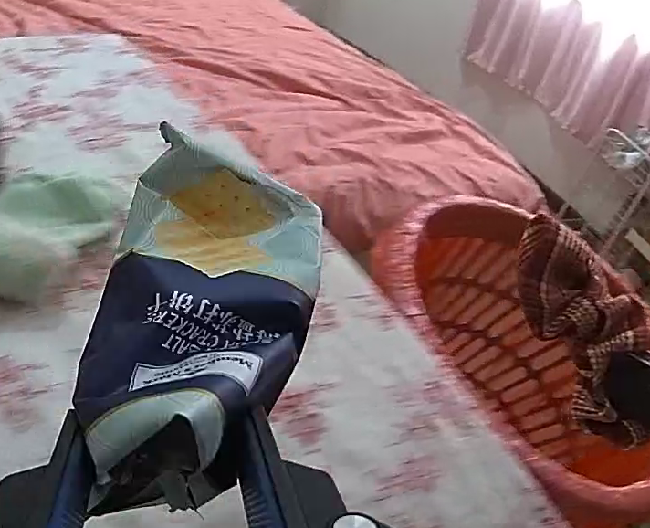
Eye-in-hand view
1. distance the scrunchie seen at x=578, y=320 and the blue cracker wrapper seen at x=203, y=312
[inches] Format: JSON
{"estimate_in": 5}
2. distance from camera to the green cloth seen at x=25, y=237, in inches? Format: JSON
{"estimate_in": 8}
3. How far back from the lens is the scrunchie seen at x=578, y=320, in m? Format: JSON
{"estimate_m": 0.19}
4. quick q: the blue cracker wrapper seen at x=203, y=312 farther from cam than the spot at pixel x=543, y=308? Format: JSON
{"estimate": false}
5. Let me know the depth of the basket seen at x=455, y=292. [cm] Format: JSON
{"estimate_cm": 51}
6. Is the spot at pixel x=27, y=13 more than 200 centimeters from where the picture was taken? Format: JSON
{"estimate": false}
